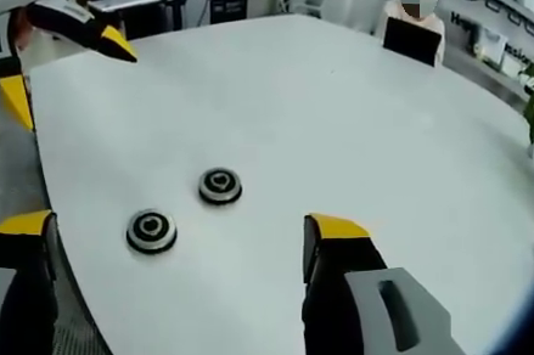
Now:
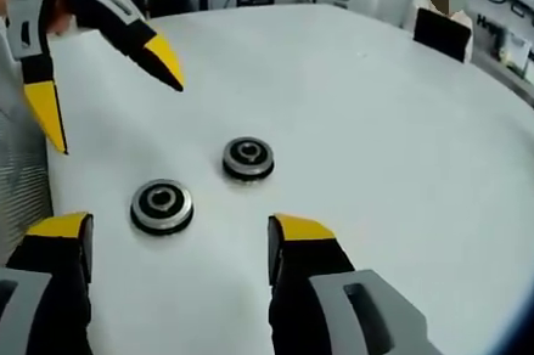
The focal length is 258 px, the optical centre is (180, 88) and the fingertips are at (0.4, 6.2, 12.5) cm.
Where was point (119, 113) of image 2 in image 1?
[104, 144]
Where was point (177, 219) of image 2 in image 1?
[164, 241]
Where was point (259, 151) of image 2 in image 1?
[229, 180]
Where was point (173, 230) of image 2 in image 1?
[162, 249]
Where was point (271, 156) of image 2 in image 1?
[239, 183]
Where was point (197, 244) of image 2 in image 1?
[182, 262]
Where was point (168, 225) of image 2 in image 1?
[158, 246]
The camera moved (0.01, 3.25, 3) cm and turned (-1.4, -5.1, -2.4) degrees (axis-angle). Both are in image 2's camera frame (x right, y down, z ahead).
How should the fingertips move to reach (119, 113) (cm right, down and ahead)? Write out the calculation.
Same point in image 1: (104, 144)
Lens distortion: too large to triangulate
Depth ≈ 29.3 cm
Right of the camera ≈ -7.1 cm
Down from the camera ≈ 2.9 cm
Offset = (right, down, depth) - fingertips = (-7.1, 2.9, 29.3) - (0.4, 6.2, 12.5) = (-7.5, -3.3, 16.8) cm
Between the fingers? no
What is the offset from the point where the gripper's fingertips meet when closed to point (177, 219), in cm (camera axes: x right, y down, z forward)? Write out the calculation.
Same point in image 1: (164, 241)
Lens distortion: too large to triangulate
Depth ≈ 15.2 cm
Right of the camera ≈ -0.2 cm
Down from the camera ≈ 8.5 cm
Offset = (right, down, depth) - fingertips = (-0.2, 8.5, 15.2) - (0.4, 6.2, 12.5) = (-0.6, 2.3, 2.7) cm
Between the fingers? no
